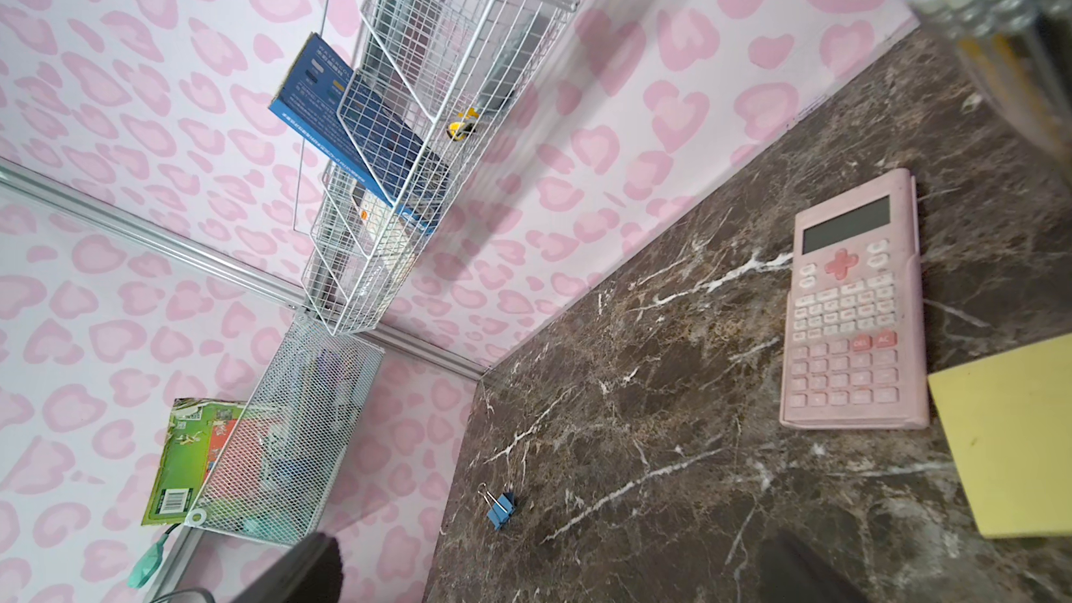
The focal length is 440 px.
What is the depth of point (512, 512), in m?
0.616
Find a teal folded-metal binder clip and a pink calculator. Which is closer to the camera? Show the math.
Teal folded-metal binder clip: at (501, 511), depth ≈ 63.2 cm
Pink calculator: at (856, 367), depth ≈ 26.5 cm
Depths: 26.5 < 63.2
Answer: pink calculator
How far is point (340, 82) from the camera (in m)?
0.431
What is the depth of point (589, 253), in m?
0.670
